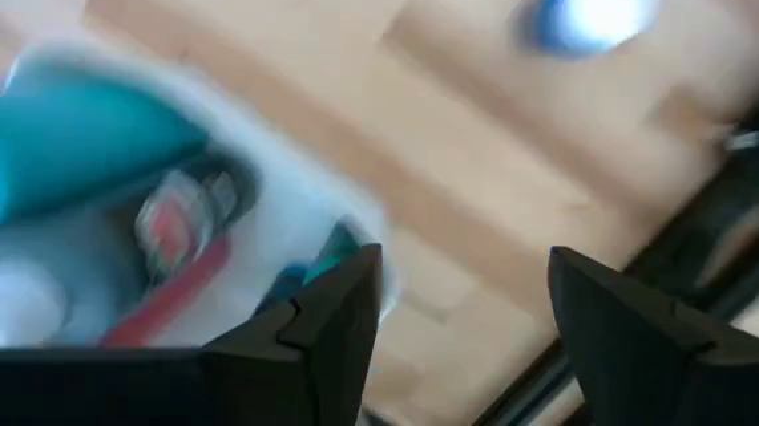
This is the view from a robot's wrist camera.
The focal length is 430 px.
Q1. What advance is still needed to bring the fingertips level with the white cap seen at 33,300, in mm?
A1. roughly 17 millimetres

Q2. how far left right up down to get on the white cap seen at 33,300
Use mm.
A2. 133 millimetres left and 24 millimetres down

